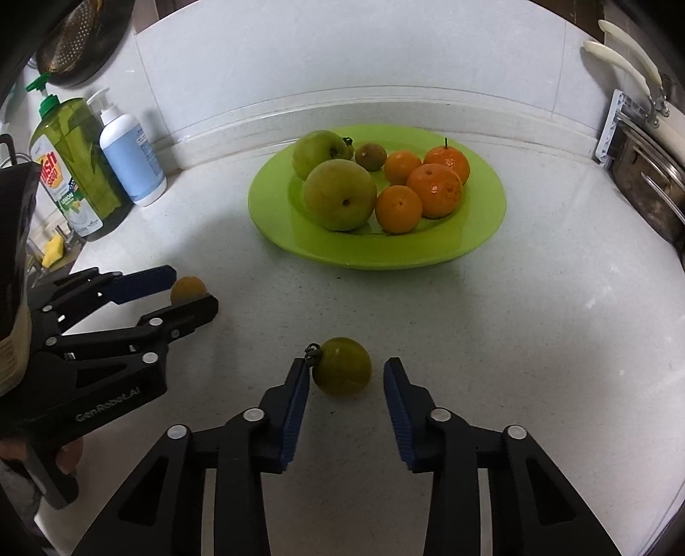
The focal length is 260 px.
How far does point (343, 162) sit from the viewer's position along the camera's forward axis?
0.518ft

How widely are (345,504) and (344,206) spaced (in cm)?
16.8

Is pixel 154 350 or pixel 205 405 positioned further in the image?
pixel 205 405

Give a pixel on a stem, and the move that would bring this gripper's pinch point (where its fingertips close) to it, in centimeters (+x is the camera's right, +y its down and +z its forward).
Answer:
(312, 354), offset (-1.6, -0.9, -1.2)

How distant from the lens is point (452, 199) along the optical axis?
0.165m

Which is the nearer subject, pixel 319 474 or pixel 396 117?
pixel 319 474

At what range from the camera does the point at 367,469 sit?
10.8 cm

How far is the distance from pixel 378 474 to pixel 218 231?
0.734 ft

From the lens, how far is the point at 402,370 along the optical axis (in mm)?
102

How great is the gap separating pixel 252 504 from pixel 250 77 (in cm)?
38.8

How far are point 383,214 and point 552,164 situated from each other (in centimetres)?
31.5

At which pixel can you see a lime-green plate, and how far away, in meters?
(274,227), 0.180 meters

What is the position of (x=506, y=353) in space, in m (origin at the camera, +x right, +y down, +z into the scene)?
(0.094, 0.034, 0.132)

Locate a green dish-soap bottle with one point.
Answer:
(75,167)

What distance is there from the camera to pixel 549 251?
0.559 ft

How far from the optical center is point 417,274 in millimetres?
168

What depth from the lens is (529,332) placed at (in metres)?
0.137

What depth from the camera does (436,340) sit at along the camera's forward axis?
0.142 m

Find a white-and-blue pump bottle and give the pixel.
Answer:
(131, 158)

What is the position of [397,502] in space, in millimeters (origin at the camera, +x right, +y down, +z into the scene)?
(25, 100, 96)
